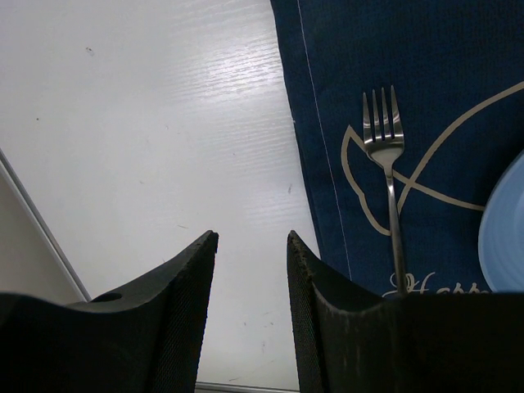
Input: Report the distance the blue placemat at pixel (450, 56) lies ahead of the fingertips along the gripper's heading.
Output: approx. 11.1 cm
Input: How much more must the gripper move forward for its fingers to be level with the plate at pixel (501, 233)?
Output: approx. 4.5 cm
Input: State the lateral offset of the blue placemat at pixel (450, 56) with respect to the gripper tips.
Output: right: 12.1 cm
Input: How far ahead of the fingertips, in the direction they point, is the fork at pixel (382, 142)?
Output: approx. 9.4 cm
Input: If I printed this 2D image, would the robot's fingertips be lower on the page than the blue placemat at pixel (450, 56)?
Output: yes
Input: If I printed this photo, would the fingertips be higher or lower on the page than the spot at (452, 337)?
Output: higher
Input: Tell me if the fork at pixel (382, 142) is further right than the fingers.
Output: yes
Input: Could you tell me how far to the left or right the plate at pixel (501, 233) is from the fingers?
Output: right: 17.6 cm
